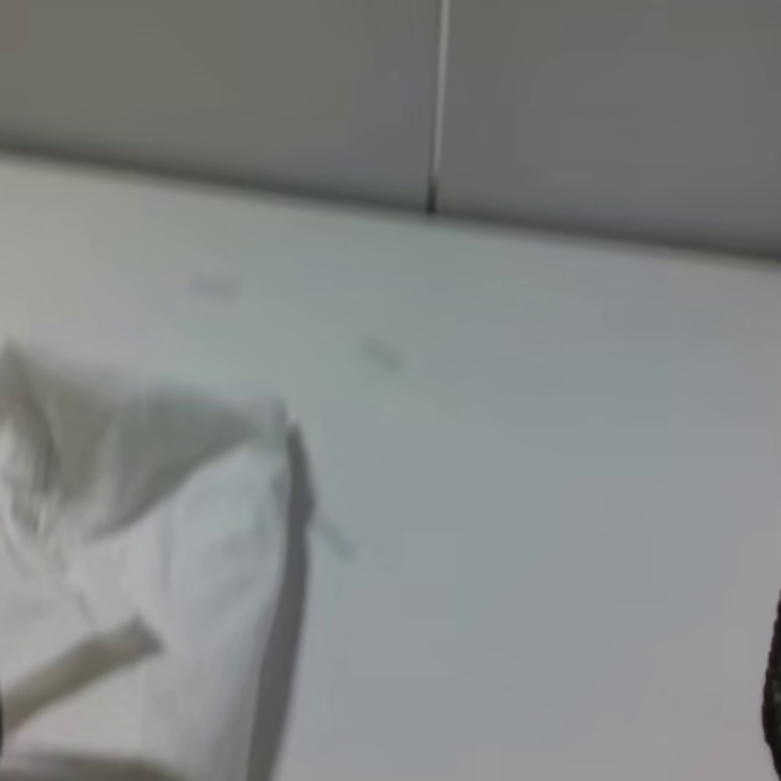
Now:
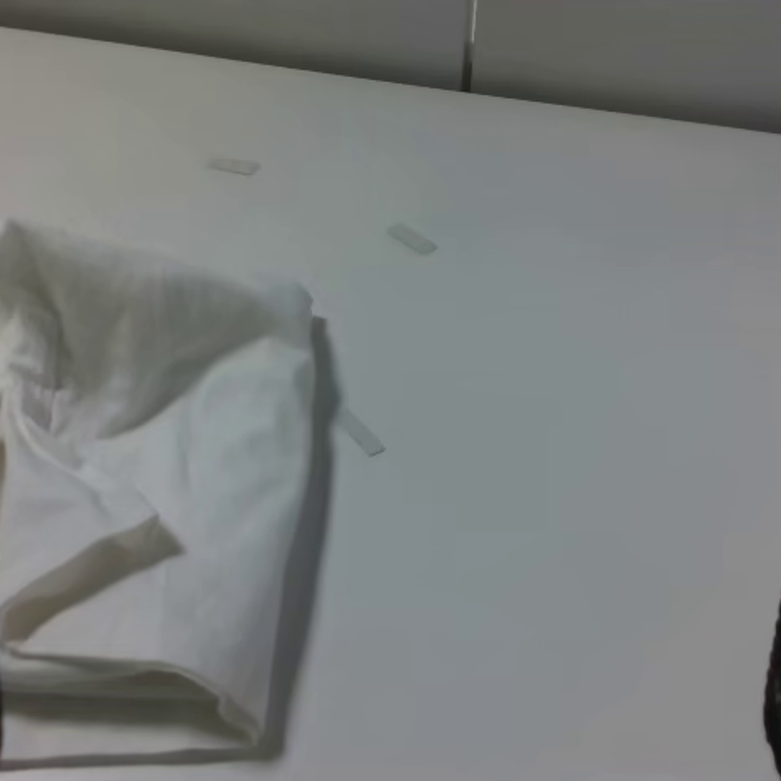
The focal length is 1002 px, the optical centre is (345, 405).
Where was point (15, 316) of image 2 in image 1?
[7, 427]
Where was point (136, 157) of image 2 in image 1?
[123, 278]
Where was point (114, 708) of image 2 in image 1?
out of view
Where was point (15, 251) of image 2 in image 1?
[10, 365]
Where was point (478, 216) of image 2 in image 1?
[443, 331]
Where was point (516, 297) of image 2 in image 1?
[479, 407]
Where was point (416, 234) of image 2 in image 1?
[386, 348]
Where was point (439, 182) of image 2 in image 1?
[407, 300]
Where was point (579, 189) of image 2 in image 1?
[537, 307]
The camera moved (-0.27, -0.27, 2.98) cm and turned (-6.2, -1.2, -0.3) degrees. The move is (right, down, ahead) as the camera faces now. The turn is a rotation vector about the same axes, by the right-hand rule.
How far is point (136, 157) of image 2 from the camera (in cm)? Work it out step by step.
Match in image 1: (123, 278)
Lens distortion: small
Without the rotation = (123, 278) rotated by (6.2, 1.2, 0.3) degrees = (142, 166)
Disparity in y = 166 − 157 = 9 px, too small to triangulate
Depth ≈ 63.1 cm
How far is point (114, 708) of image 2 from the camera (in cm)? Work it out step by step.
Match in image 1: out of view, so can't triangulate
Depth ≈ 36.8 cm
